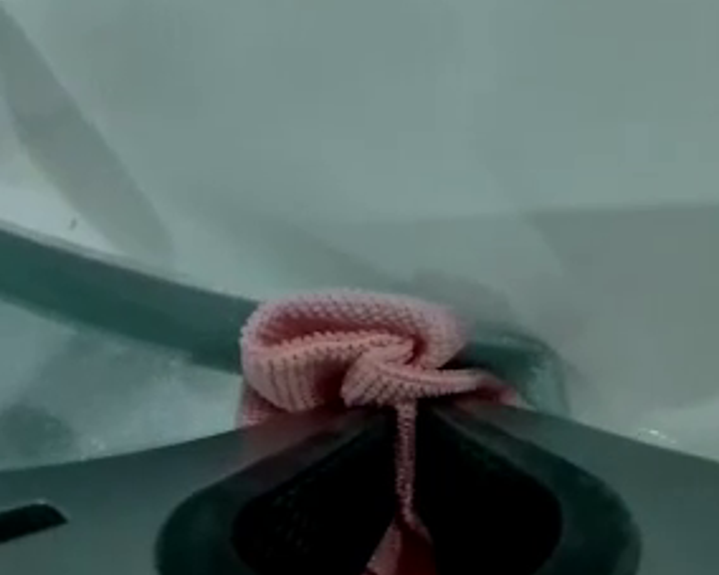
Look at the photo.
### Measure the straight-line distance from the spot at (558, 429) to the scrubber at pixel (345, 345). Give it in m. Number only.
0.061

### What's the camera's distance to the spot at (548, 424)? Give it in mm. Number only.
87

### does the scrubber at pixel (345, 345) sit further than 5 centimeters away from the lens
Yes

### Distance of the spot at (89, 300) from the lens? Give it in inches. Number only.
4.1

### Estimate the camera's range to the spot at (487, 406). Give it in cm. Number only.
10.3

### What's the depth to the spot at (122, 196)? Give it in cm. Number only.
15.5

